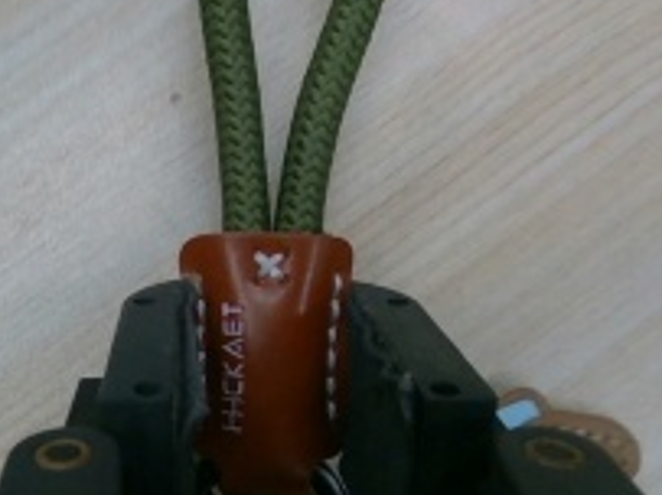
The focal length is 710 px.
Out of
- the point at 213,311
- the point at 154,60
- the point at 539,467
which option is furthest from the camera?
the point at 154,60

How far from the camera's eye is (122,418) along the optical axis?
0.228 ft

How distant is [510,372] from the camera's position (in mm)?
123

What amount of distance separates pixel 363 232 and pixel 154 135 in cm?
3.8

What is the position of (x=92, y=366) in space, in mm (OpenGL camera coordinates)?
(-38, -19, -109)

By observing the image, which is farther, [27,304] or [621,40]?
[621,40]

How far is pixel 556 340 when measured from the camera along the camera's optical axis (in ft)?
0.411

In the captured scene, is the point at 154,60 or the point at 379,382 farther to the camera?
the point at 154,60

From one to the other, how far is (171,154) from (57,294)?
0.030 meters

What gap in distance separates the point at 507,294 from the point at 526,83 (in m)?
0.036

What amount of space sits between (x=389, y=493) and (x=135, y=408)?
0.031m

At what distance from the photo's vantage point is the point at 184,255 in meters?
0.096

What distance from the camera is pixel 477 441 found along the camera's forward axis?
75mm

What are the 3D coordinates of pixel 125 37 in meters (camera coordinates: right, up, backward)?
(-0.034, 0.035, -0.116)

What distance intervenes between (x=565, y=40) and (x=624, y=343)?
53 mm

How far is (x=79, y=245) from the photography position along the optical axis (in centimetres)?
11.0

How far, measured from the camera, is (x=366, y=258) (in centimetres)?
12.0

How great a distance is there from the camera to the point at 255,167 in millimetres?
92

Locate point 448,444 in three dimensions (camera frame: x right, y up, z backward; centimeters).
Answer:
(1.2, -2.0, -7.5)

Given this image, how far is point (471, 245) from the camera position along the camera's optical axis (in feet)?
0.407

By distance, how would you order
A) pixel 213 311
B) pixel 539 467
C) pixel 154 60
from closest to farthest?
pixel 539 467
pixel 213 311
pixel 154 60

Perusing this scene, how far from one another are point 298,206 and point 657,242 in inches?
2.78
